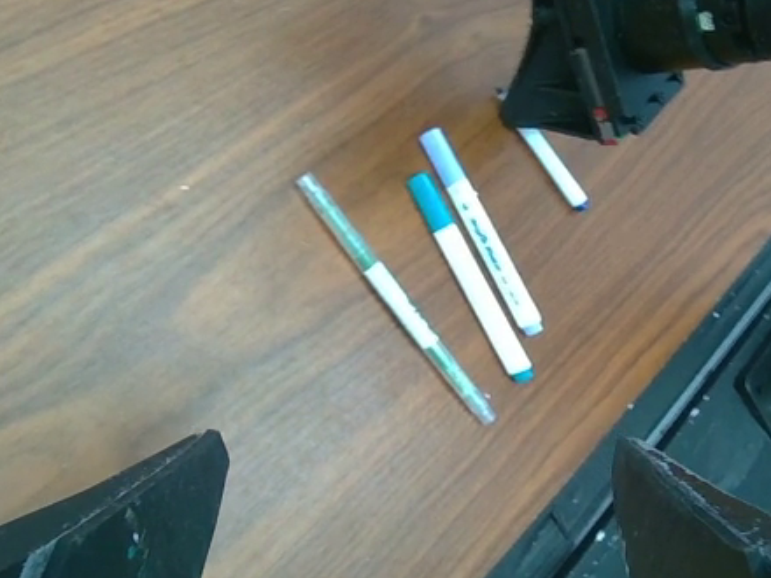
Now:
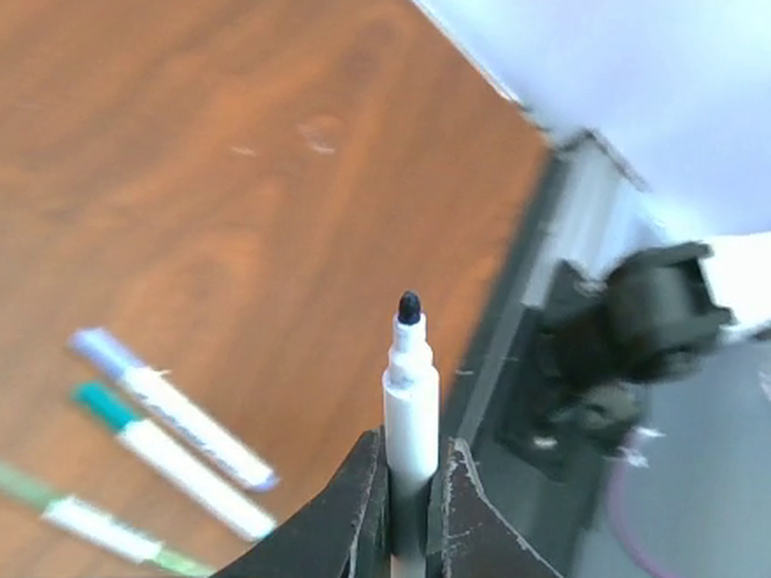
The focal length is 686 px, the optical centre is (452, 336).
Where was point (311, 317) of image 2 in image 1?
[607, 200]
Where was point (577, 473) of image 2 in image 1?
out of view
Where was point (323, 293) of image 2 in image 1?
[623, 183]
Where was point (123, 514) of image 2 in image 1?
[418, 298]
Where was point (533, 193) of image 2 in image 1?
out of view
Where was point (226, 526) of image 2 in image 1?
[495, 351]
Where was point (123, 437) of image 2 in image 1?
[437, 234]
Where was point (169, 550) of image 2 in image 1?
[442, 348]
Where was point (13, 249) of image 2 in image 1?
[397, 41]
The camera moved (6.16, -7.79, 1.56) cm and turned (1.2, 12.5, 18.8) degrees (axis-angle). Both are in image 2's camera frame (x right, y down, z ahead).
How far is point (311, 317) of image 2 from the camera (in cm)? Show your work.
Same point in image 1: (607, 200)
Lens distortion: small
Corrected for the turn = (607, 200) rotated by (-1.2, -12.5, -18.8) degrees = (409, 199)
Disparity in y = 199 - 317 = -118 px
Pixels from centre = 199 - 336 = -137 px
Depth = (focal length * move down - pixels from centre * move ahead) / disparity = (686 * (-7.79) - (-137) * 1.56) / (-118) = (-5343.94 - (-213.72)) / (-118) = -5130.22 / (-118) = 43.5 cm
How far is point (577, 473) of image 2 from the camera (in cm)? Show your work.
Same point in image 1: out of view, so can't triangulate
Estimated depth: about 52.8 cm
